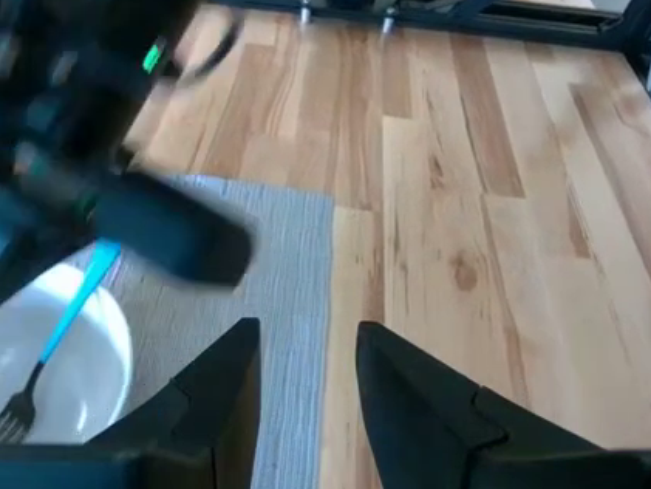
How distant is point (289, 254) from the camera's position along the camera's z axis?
0.412 m

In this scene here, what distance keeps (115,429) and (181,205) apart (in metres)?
0.103

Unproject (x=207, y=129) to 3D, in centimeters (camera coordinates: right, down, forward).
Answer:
(-12.1, -11.7, 50.5)

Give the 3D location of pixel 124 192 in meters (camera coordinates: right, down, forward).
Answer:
(-0.065, -0.017, 0.156)

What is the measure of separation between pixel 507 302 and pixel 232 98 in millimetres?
349

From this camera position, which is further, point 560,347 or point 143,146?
point 143,146

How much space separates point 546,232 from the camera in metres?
0.471

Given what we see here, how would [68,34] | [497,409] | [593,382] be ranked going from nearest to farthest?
[497,409] → [68,34] → [593,382]

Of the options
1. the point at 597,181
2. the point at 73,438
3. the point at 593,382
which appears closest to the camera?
the point at 73,438

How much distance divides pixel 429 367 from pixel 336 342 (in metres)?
0.285

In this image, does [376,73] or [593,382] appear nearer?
[593,382]

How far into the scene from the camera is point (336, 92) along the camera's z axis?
57.9cm

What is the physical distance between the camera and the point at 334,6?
684 mm

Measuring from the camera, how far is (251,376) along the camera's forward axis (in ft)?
0.264

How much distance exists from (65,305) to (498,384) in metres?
0.295

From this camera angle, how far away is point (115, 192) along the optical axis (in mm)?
158

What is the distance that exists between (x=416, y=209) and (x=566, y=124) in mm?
244

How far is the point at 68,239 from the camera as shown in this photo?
18.1cm

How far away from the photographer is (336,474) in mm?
303

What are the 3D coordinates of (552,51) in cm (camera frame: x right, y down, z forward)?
(29.9, -25.5, 70.3)

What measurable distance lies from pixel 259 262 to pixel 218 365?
325 millimetres

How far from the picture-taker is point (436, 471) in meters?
0.071

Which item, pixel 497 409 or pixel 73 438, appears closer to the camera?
pixel 497 409
